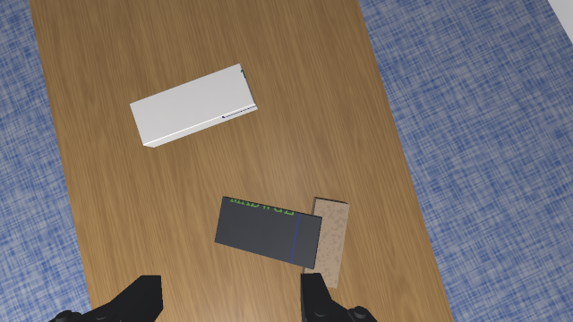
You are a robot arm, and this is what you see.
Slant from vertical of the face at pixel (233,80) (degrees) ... 90
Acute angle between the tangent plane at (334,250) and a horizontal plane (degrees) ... 0
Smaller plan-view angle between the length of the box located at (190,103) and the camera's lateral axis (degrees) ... 20
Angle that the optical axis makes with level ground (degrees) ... 86
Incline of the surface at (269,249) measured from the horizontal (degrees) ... 14
